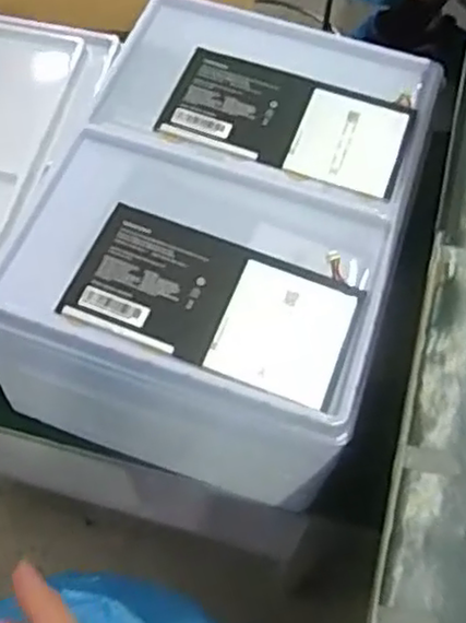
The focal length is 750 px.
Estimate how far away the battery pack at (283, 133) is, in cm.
54.3
